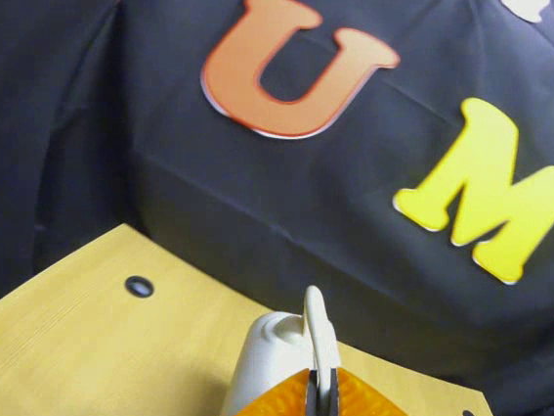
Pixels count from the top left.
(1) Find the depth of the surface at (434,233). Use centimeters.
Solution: 49
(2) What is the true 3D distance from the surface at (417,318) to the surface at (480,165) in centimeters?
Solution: 36
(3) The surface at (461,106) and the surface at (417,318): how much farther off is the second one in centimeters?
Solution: 11
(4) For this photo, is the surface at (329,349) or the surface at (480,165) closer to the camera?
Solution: surface at (329,349)
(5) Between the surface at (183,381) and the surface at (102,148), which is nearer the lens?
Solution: surface at (183,381)
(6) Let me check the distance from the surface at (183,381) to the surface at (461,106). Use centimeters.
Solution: 65
